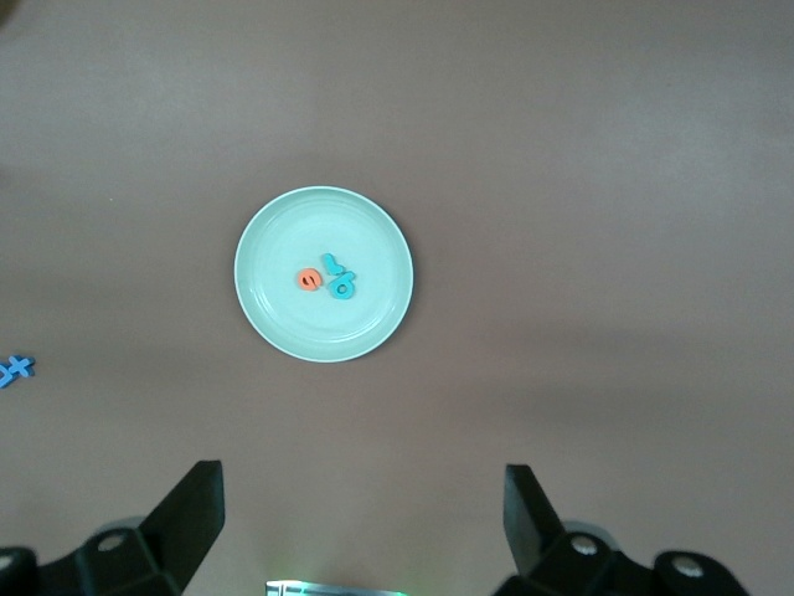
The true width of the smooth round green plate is 20 cm.
